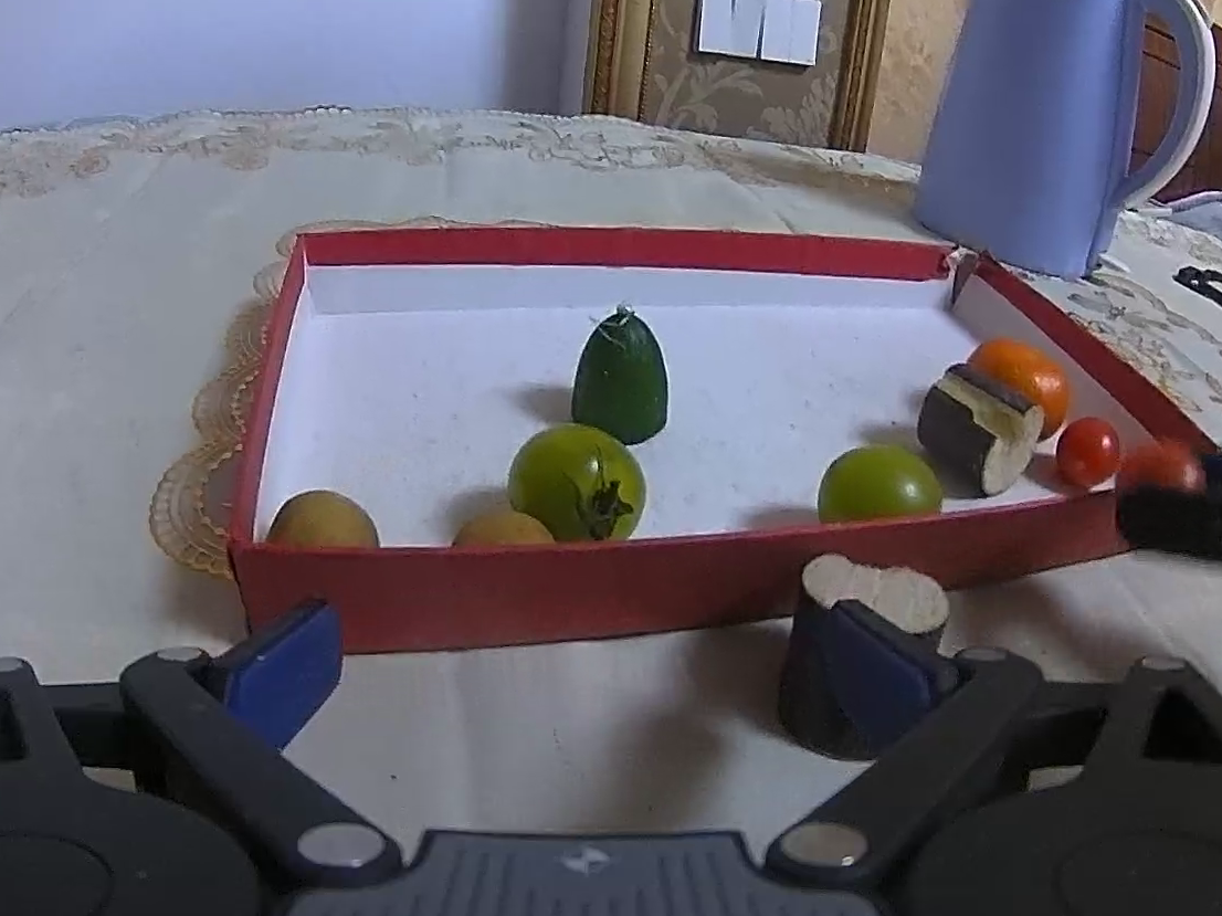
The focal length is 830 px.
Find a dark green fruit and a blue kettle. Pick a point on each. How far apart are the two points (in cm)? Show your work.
Dark green fruit: at (621, 376), depth: about 24.5 cm
Blue kettle: at (1026, 177), depth: about 46.7 cm
Offset in the image plane: about 31.2 cm
Depth offset = 46.7 - 24.5 = 22.2 cm
Distance = sqrt(offset in the image plane^2 + depth offset^2) = sqrt(31.2^2 + 22.2^2) = 38.3 cm
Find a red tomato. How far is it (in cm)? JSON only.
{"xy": [1168, 465], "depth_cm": 17.9}
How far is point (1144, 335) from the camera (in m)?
0.407
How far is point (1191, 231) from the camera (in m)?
0.745
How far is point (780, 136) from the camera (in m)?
1.007
